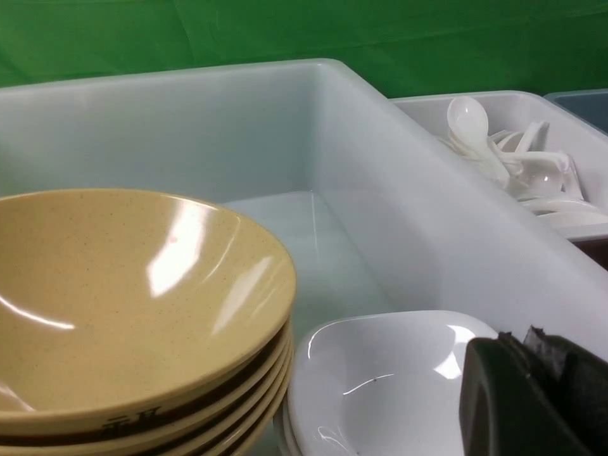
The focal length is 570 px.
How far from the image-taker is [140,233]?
40.0 cm

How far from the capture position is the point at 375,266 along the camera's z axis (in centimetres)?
52.6

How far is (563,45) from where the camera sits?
0.678 metres

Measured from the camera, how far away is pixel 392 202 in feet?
1.583

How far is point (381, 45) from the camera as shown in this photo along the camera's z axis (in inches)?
25.46

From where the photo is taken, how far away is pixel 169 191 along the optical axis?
24.77 inches

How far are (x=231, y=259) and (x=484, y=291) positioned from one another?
0.531 feet

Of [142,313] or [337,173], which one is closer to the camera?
[142,313]

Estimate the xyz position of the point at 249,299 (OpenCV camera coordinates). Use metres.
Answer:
(-0.032, 0.042, 0.336)

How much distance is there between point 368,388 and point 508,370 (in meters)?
0.235

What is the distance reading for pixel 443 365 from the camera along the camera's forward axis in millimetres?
331

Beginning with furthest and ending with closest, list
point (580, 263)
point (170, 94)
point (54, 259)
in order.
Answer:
point (170, 94) > point (54, 259) > point (580, 263)

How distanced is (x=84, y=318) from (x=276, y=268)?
13.9cm

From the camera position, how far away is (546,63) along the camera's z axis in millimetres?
686

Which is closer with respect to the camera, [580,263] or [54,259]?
[580,263]

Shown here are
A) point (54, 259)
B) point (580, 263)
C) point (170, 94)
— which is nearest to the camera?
point (580, 263)

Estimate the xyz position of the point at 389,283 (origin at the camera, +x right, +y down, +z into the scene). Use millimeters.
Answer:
(75, 49, 500)

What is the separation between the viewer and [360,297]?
50.0cm

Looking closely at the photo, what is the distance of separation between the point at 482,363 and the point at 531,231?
240mm

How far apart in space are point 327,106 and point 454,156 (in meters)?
0.222

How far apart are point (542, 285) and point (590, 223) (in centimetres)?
19.7

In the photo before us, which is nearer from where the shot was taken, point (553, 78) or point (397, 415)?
point (397, 415)

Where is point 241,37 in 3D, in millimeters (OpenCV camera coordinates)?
(-67, -204, 617)
